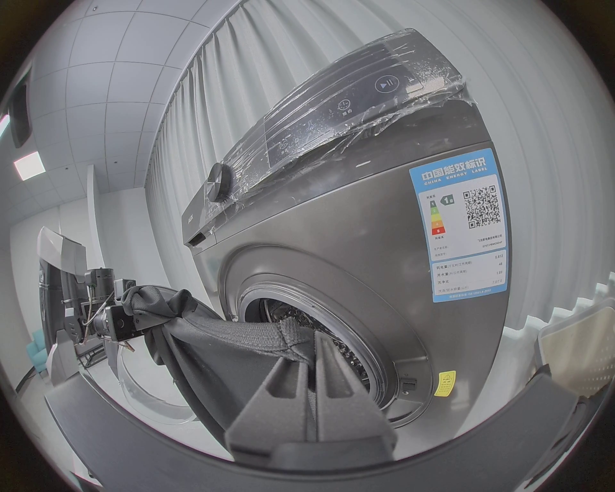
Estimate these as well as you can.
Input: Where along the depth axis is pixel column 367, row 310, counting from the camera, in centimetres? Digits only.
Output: 16.3
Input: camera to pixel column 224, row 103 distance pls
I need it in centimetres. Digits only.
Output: 86.5
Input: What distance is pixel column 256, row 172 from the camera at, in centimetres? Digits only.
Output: 17.8
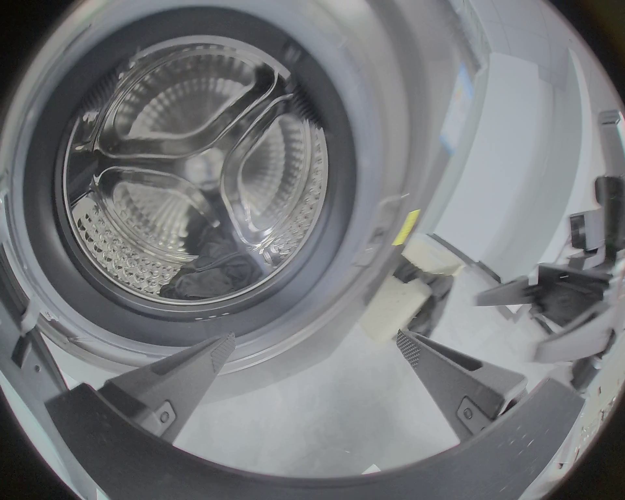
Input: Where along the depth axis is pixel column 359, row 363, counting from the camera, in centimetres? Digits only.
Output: 50.2
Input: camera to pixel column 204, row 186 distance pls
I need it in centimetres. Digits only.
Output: 31.0
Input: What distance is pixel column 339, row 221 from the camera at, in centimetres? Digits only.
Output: 17.5
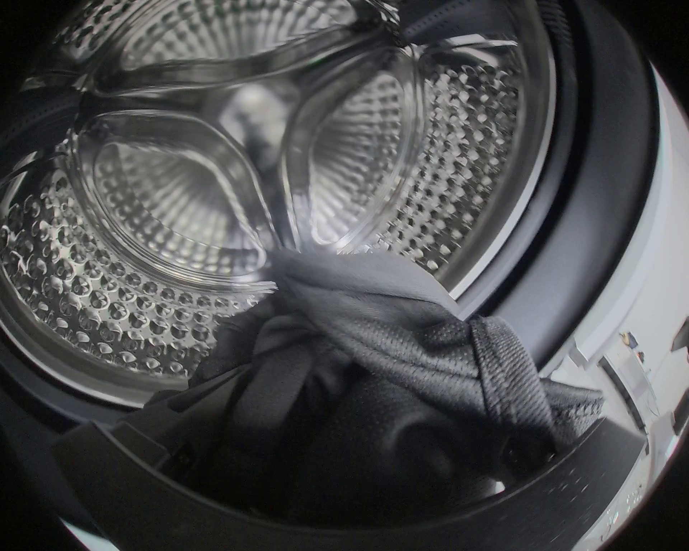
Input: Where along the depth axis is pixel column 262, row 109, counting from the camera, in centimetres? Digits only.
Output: 15.3
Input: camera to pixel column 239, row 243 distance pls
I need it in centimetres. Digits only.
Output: 25.6
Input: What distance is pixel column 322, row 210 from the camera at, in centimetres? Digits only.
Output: 27.8
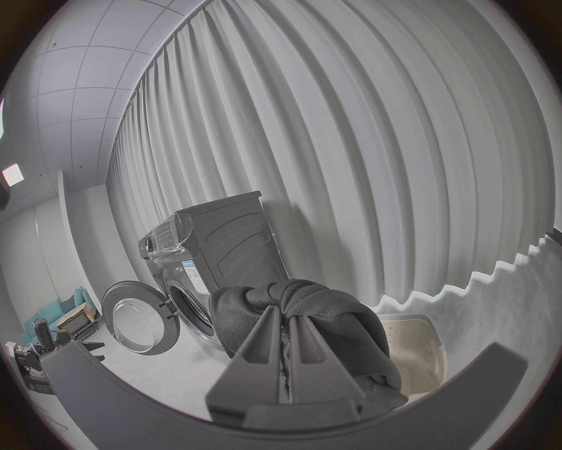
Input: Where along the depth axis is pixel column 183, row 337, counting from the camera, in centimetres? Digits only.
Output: 95.3
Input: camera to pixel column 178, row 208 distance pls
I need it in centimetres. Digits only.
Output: 119.9
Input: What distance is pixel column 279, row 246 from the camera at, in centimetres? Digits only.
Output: 84.8
